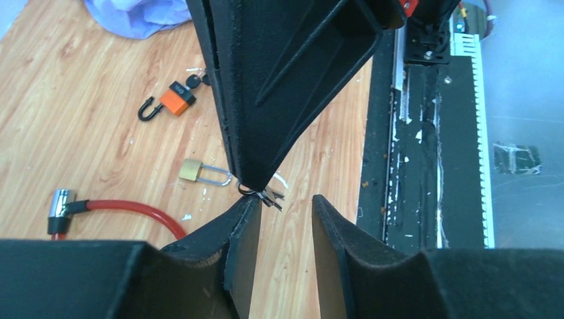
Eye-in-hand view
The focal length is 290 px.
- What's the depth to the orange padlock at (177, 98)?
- 44.5 cm
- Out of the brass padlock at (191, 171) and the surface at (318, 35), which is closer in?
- the surface at (318, 35)
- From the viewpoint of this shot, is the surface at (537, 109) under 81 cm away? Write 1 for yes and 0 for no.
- 1
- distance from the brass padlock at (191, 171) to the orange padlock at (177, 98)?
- 12.4 cm
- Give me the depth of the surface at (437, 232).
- 35.8 cm
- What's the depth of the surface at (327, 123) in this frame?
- 42.9 cm
